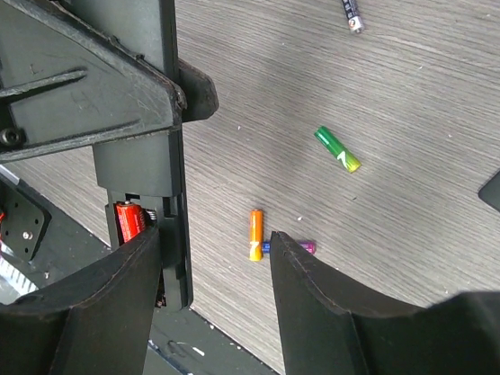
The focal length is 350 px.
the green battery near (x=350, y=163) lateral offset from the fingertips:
right 10 centimetres
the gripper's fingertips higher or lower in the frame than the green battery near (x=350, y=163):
lower
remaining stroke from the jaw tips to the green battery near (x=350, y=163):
11 centimetres
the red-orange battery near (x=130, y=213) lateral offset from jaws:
left 3 centimetres
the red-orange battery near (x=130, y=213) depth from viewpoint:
14 centimetres
